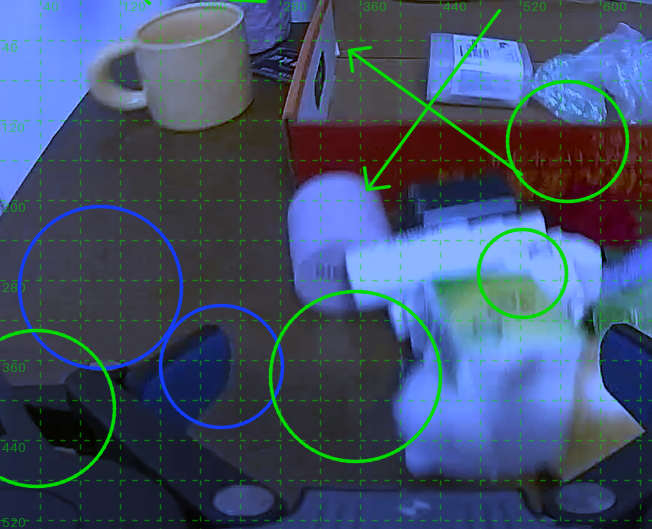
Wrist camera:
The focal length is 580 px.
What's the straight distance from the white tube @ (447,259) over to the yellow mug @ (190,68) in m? 0.261
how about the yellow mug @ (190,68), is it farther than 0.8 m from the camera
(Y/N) N.
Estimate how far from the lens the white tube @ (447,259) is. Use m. 0.264
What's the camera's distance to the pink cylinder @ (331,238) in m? 0.281
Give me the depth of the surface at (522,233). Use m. 0.267
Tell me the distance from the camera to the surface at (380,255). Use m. 0.265
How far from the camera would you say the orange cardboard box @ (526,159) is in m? 0.322
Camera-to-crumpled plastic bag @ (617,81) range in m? 0.390
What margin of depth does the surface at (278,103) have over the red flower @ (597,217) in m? 0.169
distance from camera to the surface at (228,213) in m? 0.377
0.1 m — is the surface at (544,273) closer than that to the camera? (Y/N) N.
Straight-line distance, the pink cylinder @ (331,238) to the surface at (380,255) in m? 0.028
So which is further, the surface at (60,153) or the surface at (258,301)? surface at (60,153)
